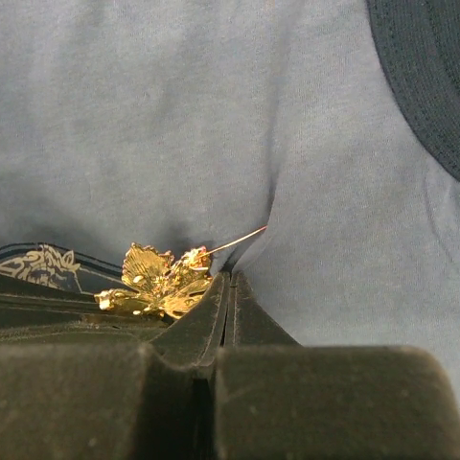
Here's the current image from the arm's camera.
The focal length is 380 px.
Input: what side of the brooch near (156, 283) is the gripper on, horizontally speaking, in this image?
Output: right
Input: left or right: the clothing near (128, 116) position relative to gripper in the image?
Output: left
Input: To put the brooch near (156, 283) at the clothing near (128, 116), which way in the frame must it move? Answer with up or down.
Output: up
